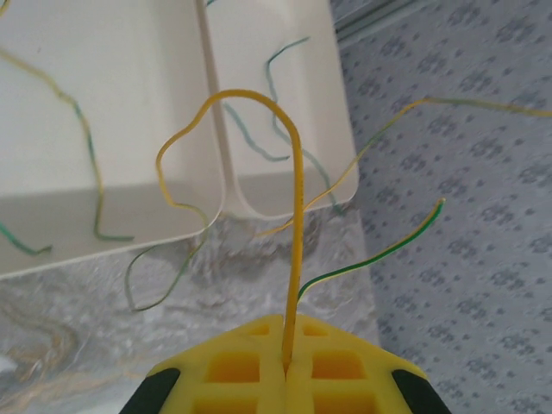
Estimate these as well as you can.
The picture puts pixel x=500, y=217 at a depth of 0.58 m.
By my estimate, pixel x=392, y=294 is 0.74 m from the camera.
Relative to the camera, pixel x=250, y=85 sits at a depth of 0.50 m.
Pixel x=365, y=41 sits 0.70 m from the camera.
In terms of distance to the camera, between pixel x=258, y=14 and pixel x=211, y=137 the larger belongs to pixel x=258, y=14.
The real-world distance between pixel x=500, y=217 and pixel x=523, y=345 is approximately 0.23 m.
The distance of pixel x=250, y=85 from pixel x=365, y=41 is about 0.34 m.
